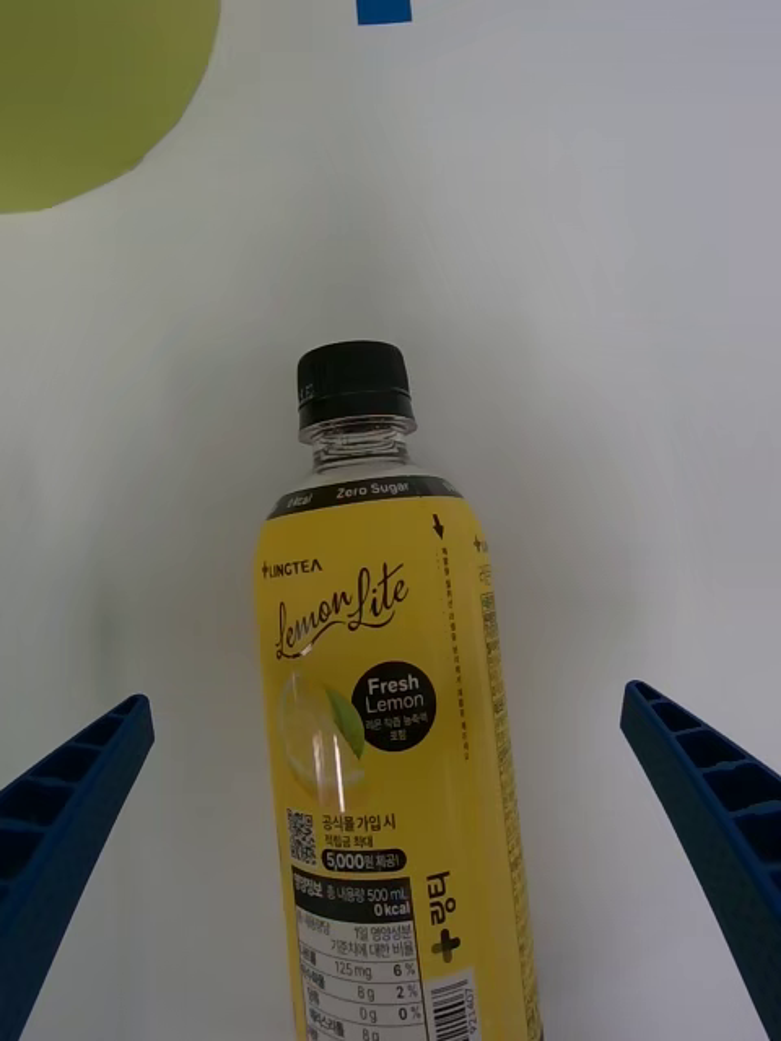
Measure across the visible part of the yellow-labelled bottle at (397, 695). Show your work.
Actual size: about 6.0 cm
Opposite edges: (266, 709), (504, 685)
Size in the image = sqrt((504 - 266)^2 + (709 - 685)^2) = 239 px
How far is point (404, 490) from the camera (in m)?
0.152
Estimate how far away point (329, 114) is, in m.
0.216
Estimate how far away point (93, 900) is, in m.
0.198
